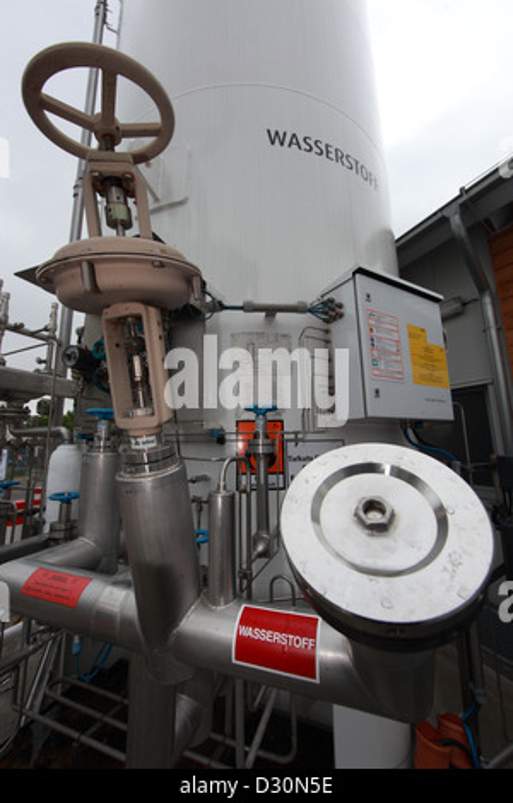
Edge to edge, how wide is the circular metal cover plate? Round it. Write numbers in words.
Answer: twenty-eight centimetres
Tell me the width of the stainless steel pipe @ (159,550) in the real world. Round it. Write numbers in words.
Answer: twelve centimetres
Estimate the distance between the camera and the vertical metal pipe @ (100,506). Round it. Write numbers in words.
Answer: one hundred centimetres
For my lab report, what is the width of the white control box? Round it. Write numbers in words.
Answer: forty-six centimetres
